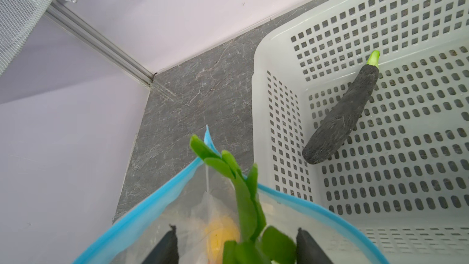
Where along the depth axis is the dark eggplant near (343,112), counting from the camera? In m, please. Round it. Looks like 0.26 m.
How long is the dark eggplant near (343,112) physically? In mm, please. Somewhere around 146 mm.
